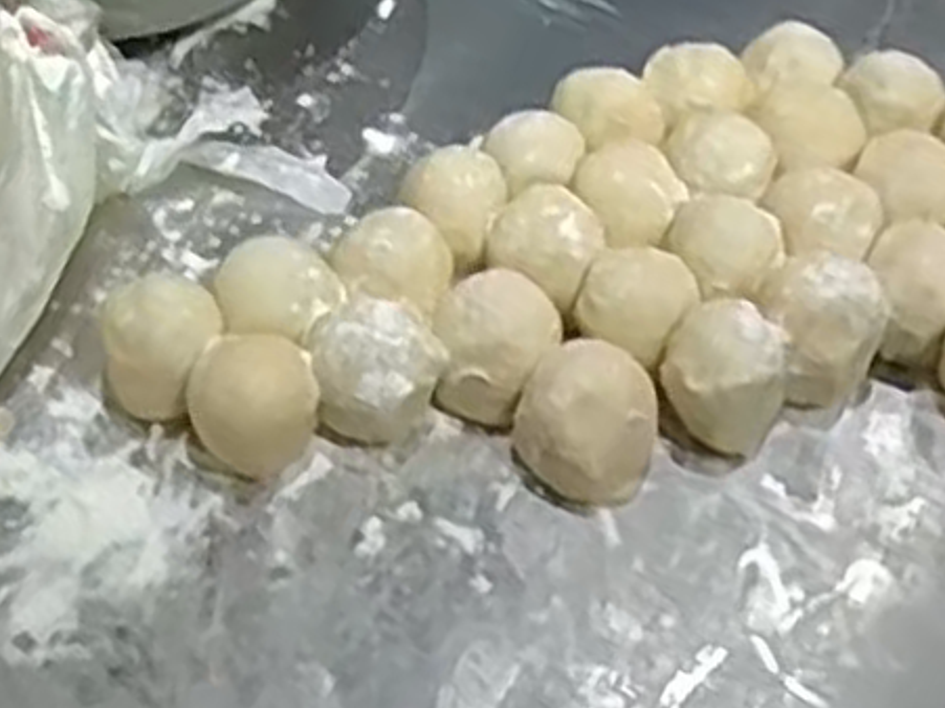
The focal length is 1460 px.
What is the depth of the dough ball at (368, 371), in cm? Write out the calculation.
Edges: (375, 297), (375, 447)
True span: about 5.1 cm
Span in the image = 447 - 297 = 150 px
Distance = focal length * true span / span in the image = 1460 * 5.1 / 150 = 49.6 cm
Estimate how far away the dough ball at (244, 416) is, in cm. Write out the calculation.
Edges: (252, 333), (252, 480)
True span: about 5.0 cm
Span in the image = 480 - 333 = 147 px
Distance = focal length * true span / span in the image = 1460 * 5.0 / 147 = 49.7 cm
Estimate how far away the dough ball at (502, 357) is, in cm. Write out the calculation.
Edges: (500, 268), (500, 429)
True span: about 5.6 cm
Span in the image = 429 - 268 = 161 px
Distance = focal length * true span / span in the image = 1460 * 5.6 / 161 = 50.8 cm
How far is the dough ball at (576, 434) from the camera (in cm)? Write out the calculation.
Edges: (586, 339), (586, 508)
True span: about 5.6 cm
Span in the image = 508 - 339 = 169 px
Distance = focal length * true span / span in the image = 1460 * 5.6 / 169 = 48.4 cm
